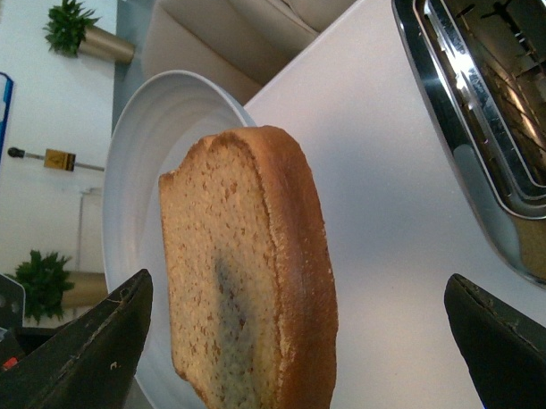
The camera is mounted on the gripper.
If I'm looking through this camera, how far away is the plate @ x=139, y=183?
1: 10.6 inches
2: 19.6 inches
1

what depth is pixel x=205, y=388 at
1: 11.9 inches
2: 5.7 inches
2

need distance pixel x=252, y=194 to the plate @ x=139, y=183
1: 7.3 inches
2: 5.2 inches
1

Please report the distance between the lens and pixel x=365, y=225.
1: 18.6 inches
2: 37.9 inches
1

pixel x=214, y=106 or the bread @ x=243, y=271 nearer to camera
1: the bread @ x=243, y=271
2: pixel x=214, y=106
1

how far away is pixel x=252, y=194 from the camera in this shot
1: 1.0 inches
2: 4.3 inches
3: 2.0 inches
2

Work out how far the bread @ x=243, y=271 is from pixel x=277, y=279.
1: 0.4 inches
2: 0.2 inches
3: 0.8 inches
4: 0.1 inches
3

